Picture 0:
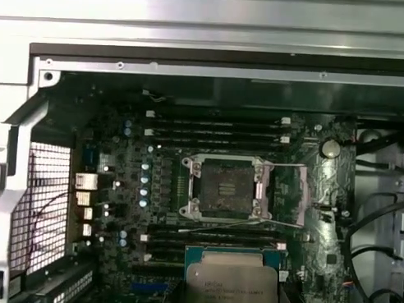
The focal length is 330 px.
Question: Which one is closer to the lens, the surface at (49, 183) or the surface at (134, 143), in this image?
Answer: The surface at (49, 183)

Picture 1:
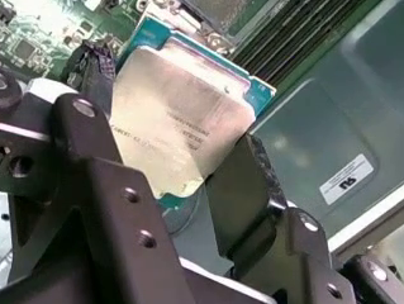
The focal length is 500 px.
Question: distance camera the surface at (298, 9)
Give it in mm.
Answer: Roughly 340 mm

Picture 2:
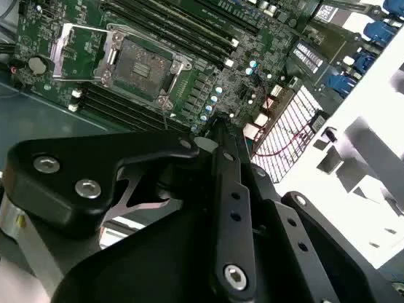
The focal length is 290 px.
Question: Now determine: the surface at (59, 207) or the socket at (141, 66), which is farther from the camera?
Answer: The socket at (141, 66)

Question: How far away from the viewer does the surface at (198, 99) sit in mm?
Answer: Roughly 358 mm

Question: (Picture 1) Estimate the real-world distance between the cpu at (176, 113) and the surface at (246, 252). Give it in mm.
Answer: Roughly 45 mm

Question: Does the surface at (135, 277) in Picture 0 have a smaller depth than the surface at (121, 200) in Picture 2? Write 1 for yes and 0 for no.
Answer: 0

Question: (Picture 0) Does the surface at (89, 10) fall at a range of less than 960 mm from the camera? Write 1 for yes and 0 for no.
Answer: 1

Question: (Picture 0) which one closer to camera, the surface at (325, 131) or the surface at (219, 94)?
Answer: The surface at (219, 94)

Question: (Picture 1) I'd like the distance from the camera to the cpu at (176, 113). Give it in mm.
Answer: Roughly 149 mm

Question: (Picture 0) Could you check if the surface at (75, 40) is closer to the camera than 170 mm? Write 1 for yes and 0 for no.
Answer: 0

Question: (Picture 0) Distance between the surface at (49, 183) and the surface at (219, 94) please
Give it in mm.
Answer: Roughly 176 mm

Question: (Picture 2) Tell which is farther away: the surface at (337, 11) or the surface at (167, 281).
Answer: The surface at (337, 11)

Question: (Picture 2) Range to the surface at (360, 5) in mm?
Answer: Roughly 219 mm

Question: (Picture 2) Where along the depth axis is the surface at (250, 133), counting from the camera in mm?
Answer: Roughly 346 mm

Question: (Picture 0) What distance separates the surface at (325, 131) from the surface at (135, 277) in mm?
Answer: Roughly 271 mm

